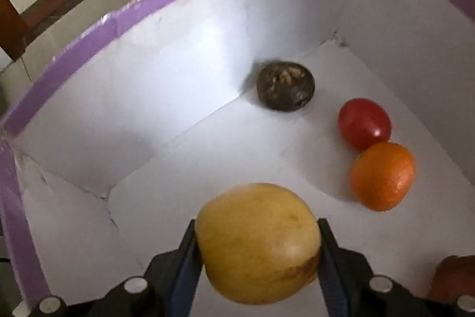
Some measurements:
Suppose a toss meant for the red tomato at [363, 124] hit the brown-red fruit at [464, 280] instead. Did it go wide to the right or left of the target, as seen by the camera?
Right.

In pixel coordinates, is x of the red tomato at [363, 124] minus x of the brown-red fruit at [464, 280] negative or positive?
Negative.

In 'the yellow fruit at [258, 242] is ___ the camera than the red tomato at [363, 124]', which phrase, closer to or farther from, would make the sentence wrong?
Farther from.

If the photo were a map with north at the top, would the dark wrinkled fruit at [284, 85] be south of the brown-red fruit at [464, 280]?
No.

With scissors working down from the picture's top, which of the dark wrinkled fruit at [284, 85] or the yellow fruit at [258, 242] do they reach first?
The dark wrinkled fruit.

